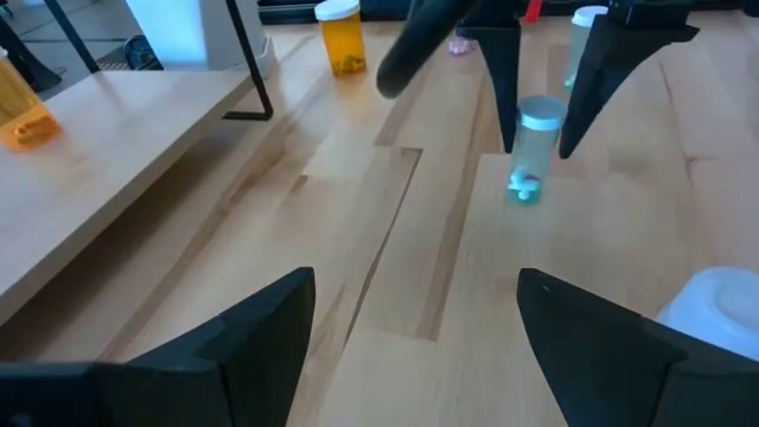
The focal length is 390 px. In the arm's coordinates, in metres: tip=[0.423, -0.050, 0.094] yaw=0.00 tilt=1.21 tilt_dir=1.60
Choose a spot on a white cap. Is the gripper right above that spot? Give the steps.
White cap: pixel (541, 108)
Spot straight below the gripper: (421, 413)
Gap right in the picture ≈ 0.075 m
Gap up in the picture ≈ 0.125 m
Picture right, in the arm's axes = (cos(yaw), sin(yaw)) = (cos(0.00), sin(0.00)) = (1.000, 0.000)
Picture up, in the arm's axes = (-sin(yaw), cos(yaw)) = (0.000, 1.000)
Move = gap right × picture right + gap up × picture up = 0.075 × (1.000, 0.000) + 0.125 × (0.000, 1.000) = (0.075, 0.125) m
Goal = tip + move = (0.423, -0.050) + (0.075, 0.125) = (0.498, 0.075) m
Length of the move = √(0.075² + 0.125²) = 0.146 m
Lined up (within 0.02 m)? 0.146 ≥ 0.02, so no
